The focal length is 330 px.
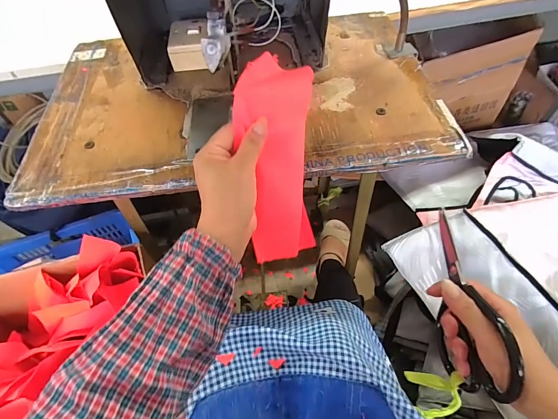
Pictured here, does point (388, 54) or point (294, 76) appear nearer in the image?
point (294, 76)

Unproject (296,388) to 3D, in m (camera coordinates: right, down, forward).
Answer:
(0.024, 0.250, 0.460)

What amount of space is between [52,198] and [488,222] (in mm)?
873

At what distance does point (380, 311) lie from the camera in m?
1.043

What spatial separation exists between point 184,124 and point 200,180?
0.203 m

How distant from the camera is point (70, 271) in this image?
1.914 ft

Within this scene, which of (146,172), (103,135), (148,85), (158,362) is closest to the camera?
(158,362)

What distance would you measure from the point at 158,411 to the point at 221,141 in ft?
0.779

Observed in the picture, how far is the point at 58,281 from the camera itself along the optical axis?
573mm

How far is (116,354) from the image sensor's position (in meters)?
0.243

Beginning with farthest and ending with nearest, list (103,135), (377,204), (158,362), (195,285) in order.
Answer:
(377,204)
(103,135)
(195,285)
(158,362)

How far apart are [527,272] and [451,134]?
1.541ft

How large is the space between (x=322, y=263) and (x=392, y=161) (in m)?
0.445

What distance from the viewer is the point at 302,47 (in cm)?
58.3

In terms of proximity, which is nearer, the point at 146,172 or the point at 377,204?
the point at 146,172

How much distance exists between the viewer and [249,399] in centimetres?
42.8

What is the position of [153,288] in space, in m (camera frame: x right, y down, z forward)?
(-0.105, 0.066, 0.276)

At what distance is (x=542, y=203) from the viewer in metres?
0.843

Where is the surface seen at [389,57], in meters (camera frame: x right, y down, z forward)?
(0.189, -0.259, 0.563)

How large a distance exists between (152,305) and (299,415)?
0.292 meters

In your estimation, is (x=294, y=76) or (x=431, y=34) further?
(x=431, y=34)

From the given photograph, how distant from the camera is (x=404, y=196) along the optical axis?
3.396 ft

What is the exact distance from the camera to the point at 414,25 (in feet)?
2.925
